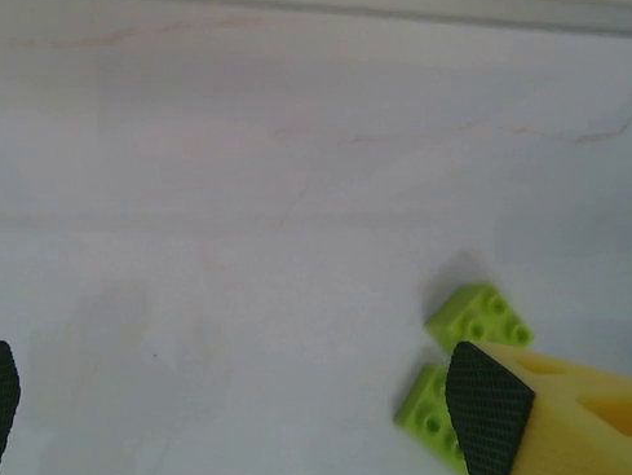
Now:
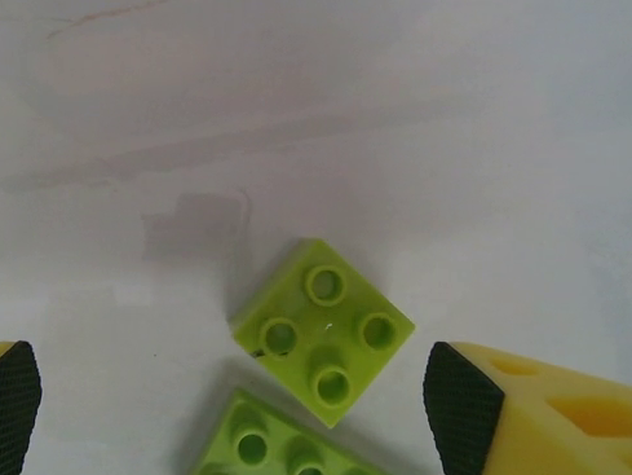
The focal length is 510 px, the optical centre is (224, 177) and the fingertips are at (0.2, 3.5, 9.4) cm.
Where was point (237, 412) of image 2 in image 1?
[435, 377]
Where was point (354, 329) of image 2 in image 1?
[510, 331]
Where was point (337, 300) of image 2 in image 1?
[503, 315]
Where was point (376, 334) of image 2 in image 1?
[519, 336]
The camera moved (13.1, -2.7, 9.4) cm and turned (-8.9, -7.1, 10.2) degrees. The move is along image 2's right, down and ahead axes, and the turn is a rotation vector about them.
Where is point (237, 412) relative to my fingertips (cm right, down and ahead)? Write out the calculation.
In image 1: (435, 377)
Lens distortion: small
Without the rotation = (435, 377) rotated by (8.9, 7.1, -10.2) degrees = (529, 254)
Parallax in x = 529 - 237 = 292 px
Pixels from centre = 529 - 224 = 305 px
Depth = (focal length * move right - pixels from centre * move ahead) / parallax = (510 * 13.1 - 305 * 9.4) / 292 = (6681 - 2867) / 292 = 3814 / 292 = 13.1 cm
Right of the camera = (x - centre x) * depth / focal length = (237 - 224) * 13.1 / 510 = 0.3 cm
Down from the camera = (y - centre y) * depth / focal length = (412 - 177) * 13.1 / 510 = 6.0 cm
Offset = (right, down, depth) - fingertips = (0.3, 6.0, 13.1) - (0.2, 3.5, 9.4) = (0.1, 2.5, 3.7) cm
Would closing now pinch that exact spot? no
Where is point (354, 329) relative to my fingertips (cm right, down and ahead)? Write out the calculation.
In image 1: (510, 331)
Lens distortion: small
Without the rotation = (510, 331) rotated by (8.9, 7.1, -10.2) degrees = (608, 196)
Parallax in x = 608 - 354 = 254 px
Pixels from centre = 608 - 224 = 384 px
Depth = (focal length * move right - pixels from centre * move ahead) / parallax = (510 * 13.1 - 384 * 9.4) / 254 = (6681 - 3609.6) / 254 = 3071.4 / 254 = 12.1 cm
Right of the camera = (x - centre x) * depth / focal length = (354 - 224) * 12.1 / 510 = 3.1 cm
Down from the camera = (y - centre y) * depth / focal length = (329 - 177) * 12.1 / 510 = 3.6 cm
Offset = (right, down, depth) - fingertips = (3.1, 3.6, 12.1) - (0.2, 3.5, 9.4) = (2.9, 0.1, 2.7) cm
Would closing now pinch that exact spot? no
